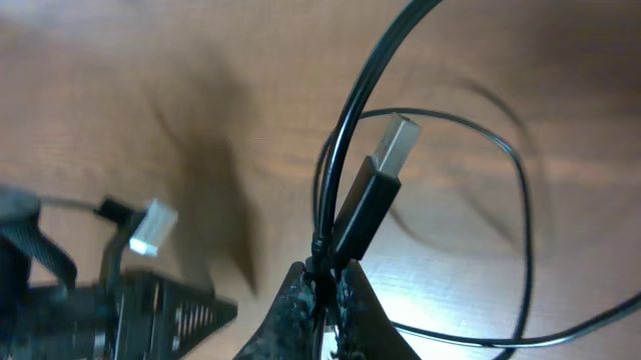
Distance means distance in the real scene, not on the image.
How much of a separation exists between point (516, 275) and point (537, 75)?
5.62 inches

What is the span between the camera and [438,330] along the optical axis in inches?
9.85

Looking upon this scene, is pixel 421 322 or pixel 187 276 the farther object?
pixel 187 276

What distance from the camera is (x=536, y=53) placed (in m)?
0.23

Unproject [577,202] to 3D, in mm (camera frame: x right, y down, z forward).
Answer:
(174, 16, 215)

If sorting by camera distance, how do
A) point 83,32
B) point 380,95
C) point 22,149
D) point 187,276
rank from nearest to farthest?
point 380,95 < point 187,276 < point 83,32 < point 22,149

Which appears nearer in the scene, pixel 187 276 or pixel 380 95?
pixel 380 95

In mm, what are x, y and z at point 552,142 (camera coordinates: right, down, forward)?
(162, -25, 223)

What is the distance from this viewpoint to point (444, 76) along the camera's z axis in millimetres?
256

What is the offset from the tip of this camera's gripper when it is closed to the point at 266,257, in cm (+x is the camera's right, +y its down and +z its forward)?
(-5.0, 4.4, 22.9)

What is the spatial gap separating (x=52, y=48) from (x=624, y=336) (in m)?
0.78

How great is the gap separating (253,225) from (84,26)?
432 mm

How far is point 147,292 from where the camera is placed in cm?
23.9

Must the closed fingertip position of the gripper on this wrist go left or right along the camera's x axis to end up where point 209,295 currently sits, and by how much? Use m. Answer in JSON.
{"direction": "left", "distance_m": 0.091}

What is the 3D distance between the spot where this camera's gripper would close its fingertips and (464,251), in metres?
0.19

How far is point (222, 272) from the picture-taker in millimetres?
349

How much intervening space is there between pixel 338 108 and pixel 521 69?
0.14 metres

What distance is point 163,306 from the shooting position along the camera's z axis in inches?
9.38

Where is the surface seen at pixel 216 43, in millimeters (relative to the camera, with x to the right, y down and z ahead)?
(-113, -152, 364)

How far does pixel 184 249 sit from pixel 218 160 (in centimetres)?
11.4

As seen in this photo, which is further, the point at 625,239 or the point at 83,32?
the point at 83,32

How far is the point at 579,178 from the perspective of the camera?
0.21m

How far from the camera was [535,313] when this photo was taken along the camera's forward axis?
22.3 centimetres

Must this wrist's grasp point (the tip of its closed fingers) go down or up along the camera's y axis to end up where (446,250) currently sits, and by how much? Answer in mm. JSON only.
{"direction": "down", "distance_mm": 21}

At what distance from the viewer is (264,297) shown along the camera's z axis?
0.32 meters

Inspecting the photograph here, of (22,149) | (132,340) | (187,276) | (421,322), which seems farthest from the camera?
(22,149)

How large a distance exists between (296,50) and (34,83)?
525mm
